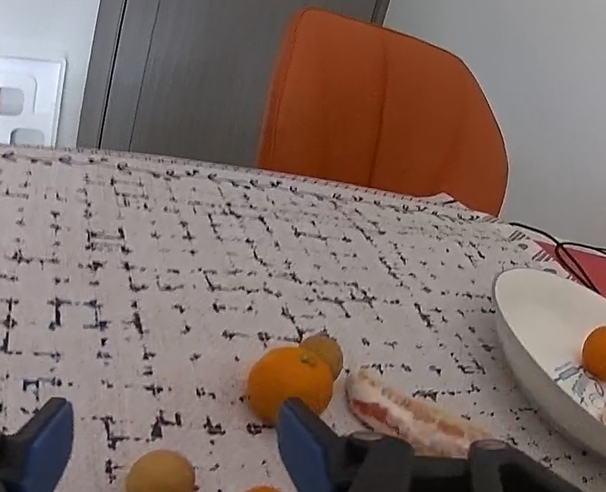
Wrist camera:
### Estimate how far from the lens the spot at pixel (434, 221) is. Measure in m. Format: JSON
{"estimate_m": 0.572}

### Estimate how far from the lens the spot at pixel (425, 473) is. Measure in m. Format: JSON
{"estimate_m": 0.096}

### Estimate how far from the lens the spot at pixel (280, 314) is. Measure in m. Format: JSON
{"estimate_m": 0.329}

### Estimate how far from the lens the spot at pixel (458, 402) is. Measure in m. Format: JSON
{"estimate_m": 0.318}

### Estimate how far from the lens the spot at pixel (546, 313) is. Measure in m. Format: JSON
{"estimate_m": 0.429}

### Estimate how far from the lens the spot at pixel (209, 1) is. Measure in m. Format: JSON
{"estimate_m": 1.558}

